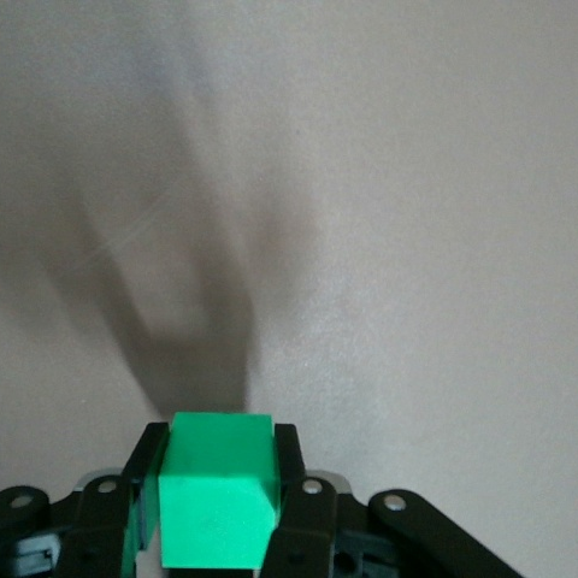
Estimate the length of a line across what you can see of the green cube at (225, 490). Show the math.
Real span ≈ 3.2 cm
Opposite edges: (159, 490), (278, 490)
Apparent span = 278 - 159 = 119 px
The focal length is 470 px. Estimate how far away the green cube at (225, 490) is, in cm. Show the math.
Distance from the camera = focal length × real span / apparent span = 470 × 3.2 / 119 = 12.6 cm
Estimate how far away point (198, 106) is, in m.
0.152
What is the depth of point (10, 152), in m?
0.153
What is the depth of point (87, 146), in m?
0.154
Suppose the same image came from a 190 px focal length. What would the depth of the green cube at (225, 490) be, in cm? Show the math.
Distance from the camera = focal length × real span / apparent span = 190 × 3.2 / 119 = 5.1 cm
